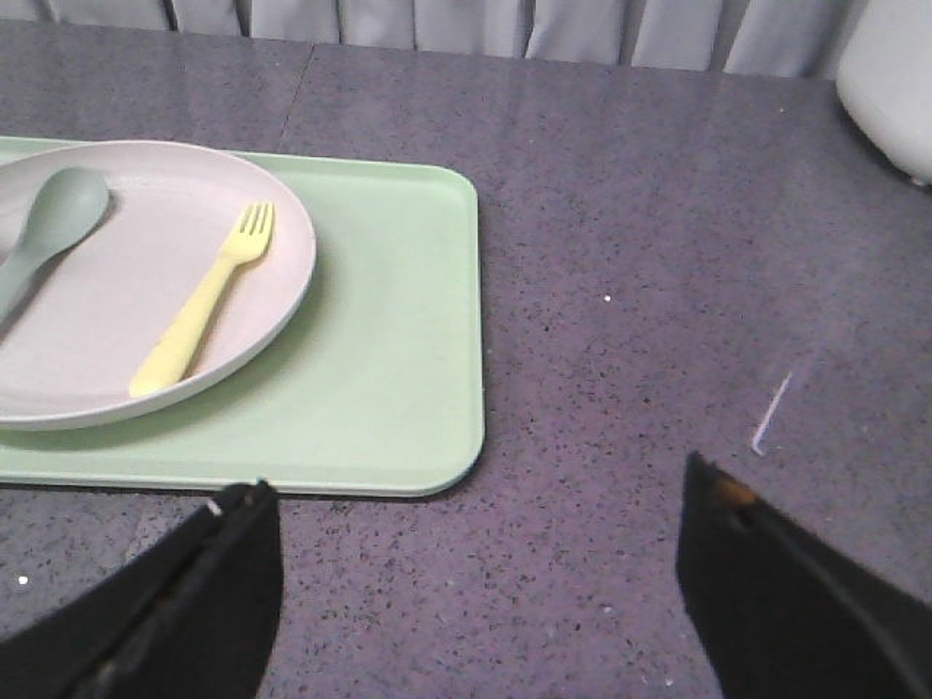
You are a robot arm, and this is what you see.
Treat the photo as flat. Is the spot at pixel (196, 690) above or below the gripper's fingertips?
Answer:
Below.
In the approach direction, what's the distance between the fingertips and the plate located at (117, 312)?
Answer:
267 mm.
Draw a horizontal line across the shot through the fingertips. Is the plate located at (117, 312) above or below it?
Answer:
Above.
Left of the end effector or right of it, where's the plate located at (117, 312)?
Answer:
Left.
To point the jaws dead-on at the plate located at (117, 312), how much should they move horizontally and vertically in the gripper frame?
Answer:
189 mm to the left, then 55 mm down.
